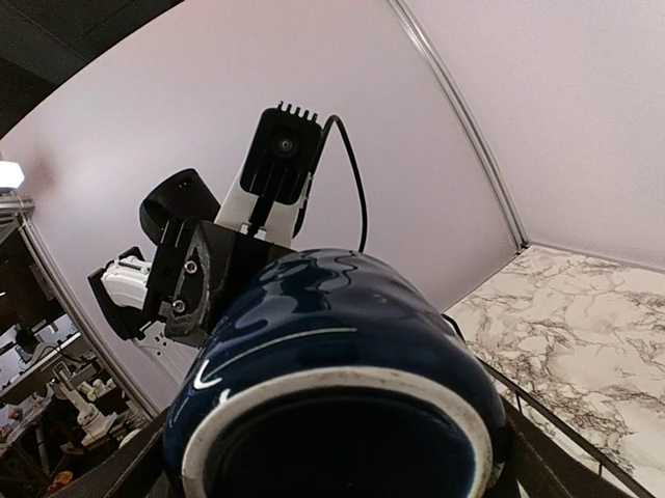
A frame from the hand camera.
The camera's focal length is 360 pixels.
Q1. For the point at <64, 351> and the point at <117, 412>, whose distance to the camera is larger?
A1. The point at <117, 412>

Q2. Give the depth of the point at <373, 466> relative to the camera.
A2. About 64 millimetres

Q3. What depth would a depth sensor at the camera report for the point at <410, 206>?
A3. About 799 millimetres

Q4. What's the depth of the point at <348, 64> in this frame?
A4. About 736 millimetres

Q5. Is the point at <526, 282> at less than 280 millimetres from the camera? (yes/no)
A5. No

Q6. What's the depth of the point at <58, 289> in this frame?
A6. About 665 millimetres

